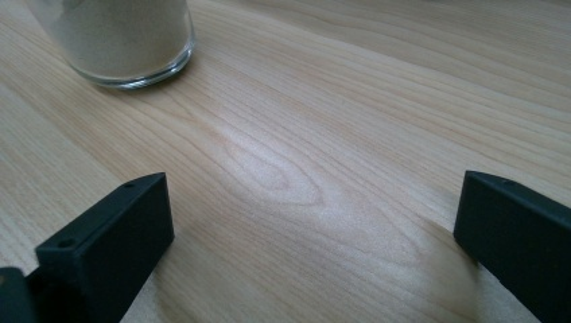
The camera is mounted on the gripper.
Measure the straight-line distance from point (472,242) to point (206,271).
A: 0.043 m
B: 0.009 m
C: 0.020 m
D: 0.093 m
D
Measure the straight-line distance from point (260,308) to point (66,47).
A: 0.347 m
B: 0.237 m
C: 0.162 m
C
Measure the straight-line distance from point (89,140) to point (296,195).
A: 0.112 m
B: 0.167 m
A
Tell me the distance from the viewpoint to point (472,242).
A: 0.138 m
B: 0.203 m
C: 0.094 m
C
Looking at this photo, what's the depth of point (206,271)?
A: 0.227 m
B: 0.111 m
B
